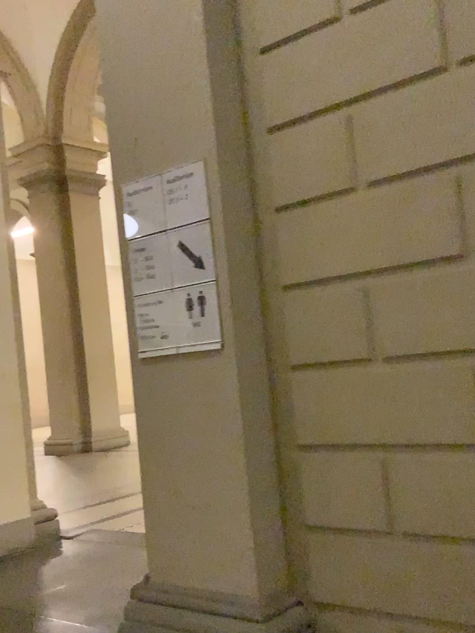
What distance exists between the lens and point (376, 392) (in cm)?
231

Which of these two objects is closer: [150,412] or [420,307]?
[420,307]

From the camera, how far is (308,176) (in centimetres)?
247

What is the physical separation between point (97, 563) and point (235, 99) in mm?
2705

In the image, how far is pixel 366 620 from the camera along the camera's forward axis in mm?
2327

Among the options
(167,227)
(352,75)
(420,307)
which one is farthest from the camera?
(167,227)

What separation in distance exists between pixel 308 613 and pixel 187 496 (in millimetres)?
599

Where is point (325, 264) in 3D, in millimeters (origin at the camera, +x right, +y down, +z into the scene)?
(300, -177, 2425)

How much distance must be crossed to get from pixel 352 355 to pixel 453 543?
67cm

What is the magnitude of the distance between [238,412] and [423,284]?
765mm

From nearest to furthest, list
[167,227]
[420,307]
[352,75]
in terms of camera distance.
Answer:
[420,307] → [352,75] → [167,227]

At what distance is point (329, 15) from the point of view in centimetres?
241

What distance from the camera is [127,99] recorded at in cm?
281

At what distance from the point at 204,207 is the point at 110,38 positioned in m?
0.86

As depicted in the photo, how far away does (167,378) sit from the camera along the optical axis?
2.68 m

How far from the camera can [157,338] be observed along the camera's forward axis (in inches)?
106

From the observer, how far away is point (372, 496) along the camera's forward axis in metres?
2.31

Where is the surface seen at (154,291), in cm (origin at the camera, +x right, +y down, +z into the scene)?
(-31, -10, 271)

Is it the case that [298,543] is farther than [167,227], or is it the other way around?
[167,227]

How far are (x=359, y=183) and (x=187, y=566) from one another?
1516 millimetres

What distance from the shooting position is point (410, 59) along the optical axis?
2.23 m

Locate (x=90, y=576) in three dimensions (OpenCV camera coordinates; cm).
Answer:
(-79, 140, 381)

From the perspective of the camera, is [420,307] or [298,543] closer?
[420,307]
